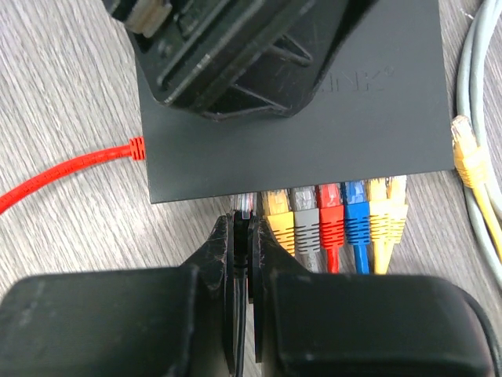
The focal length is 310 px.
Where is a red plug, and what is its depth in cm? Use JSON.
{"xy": [328, 192], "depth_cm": 15.2}
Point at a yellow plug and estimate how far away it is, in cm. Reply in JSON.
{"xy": [279, 217], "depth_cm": 14.7}
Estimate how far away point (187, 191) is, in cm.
13.4
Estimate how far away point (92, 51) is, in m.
0.154
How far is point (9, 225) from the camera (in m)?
0.147
